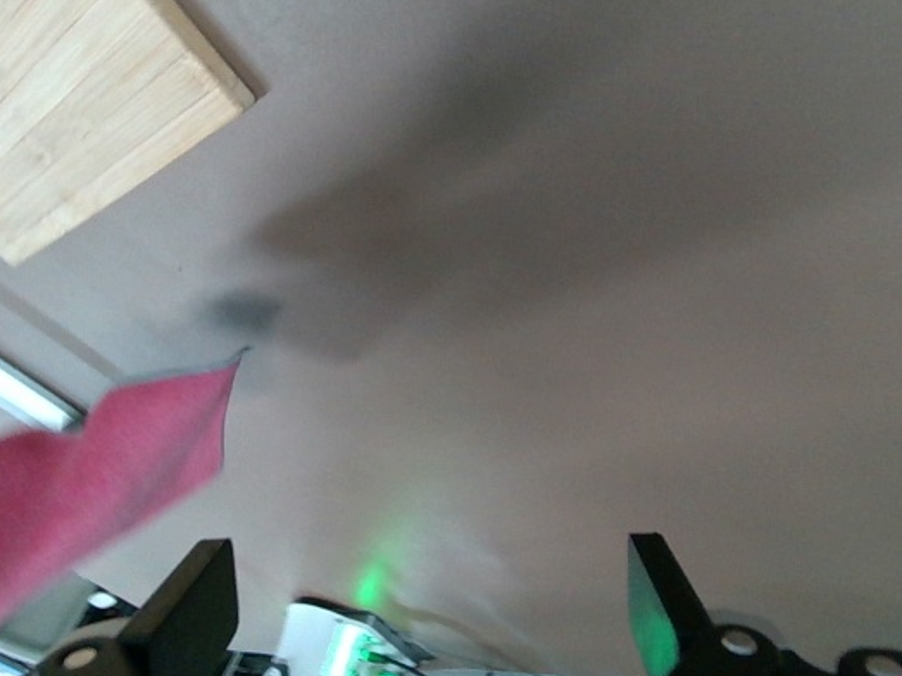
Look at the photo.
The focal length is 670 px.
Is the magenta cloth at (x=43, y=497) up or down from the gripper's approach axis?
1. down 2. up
1
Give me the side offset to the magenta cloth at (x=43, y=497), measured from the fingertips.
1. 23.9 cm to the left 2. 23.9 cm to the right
1
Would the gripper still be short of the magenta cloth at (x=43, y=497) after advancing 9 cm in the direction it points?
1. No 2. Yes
2
